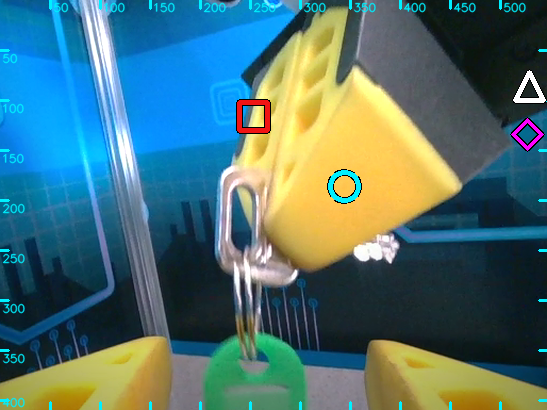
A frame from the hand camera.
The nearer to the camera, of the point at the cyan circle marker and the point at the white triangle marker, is the point at the cyan circle marker.
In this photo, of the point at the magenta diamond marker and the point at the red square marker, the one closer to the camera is the point at the red square marker.
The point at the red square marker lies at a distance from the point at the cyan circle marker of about 47 millimetres.
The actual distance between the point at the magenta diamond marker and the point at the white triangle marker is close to 558 millimetres.
